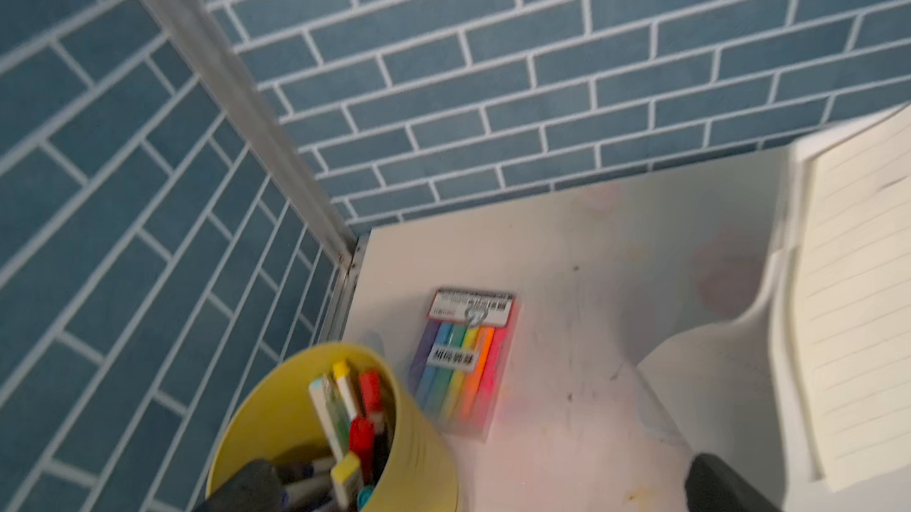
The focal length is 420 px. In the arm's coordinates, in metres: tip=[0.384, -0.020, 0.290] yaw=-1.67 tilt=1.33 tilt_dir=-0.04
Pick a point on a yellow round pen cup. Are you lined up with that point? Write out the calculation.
Yellow round pen cup: pixel (414, 476)
Going straight down, the gripper lands: below the picture
Error right in the picture ≈ -0.078 m
Error up in the picture ≈ 0.058 m
Picture right, in the arm's axes = (cos(yaw), sin(yaw)) = (cos(-1.67), sin(-1.67)) = (-0.099, -0.995)
Picture up, in the arm's axes = (-sin(yaw), cos(yaw)) = (0.995, -0.099)
Move = error right × picture right + error up × picture up = -0.078 × (-0.099, -0.995) + 0.058 × (0.995, -0.099) = (0.065, 0.072) m
Goal = tip + move = (0.384, -0.020) + (0.065, 0.072) = (0.449, 0.052) m
Length of the move = √(0.065² + 0.072²) = 0.097 m
Lined up (within 0.02 m)? 0.097 ≥ 0.02, so no
